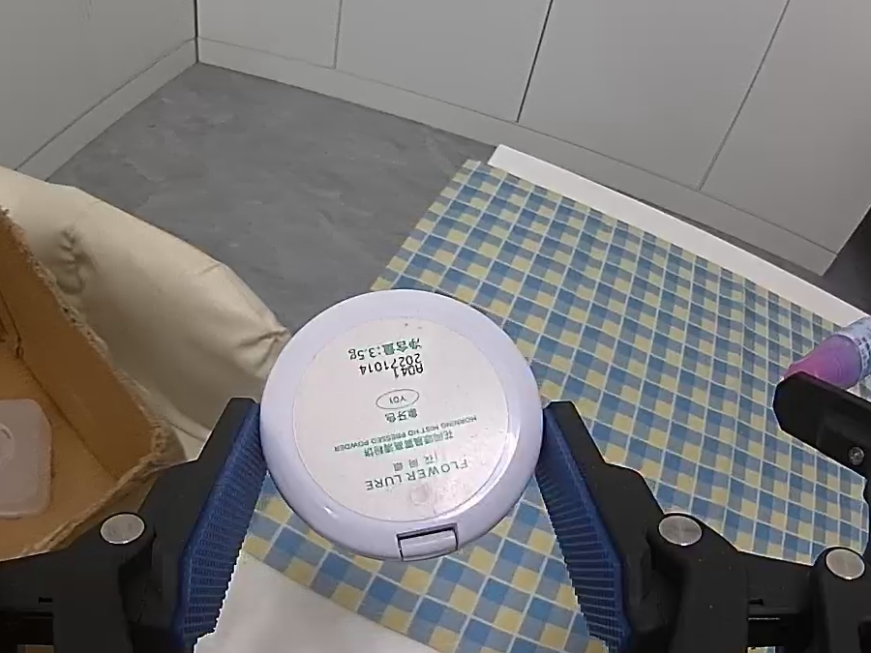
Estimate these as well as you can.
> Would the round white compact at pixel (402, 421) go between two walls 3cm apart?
No.
